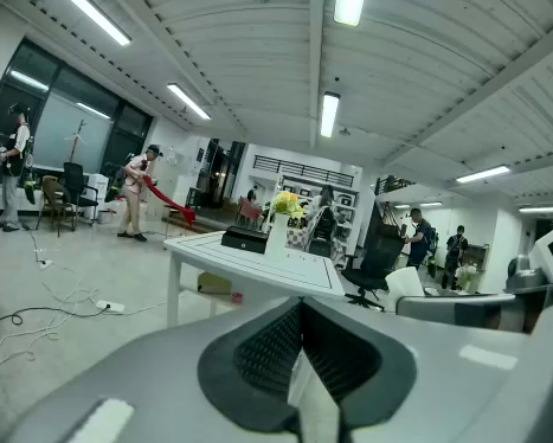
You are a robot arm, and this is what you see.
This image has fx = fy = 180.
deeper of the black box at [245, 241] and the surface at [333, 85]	surface at [333, 85]
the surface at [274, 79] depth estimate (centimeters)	227
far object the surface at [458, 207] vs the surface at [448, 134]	surface at [458, 207]
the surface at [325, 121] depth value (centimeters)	245
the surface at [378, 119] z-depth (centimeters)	243
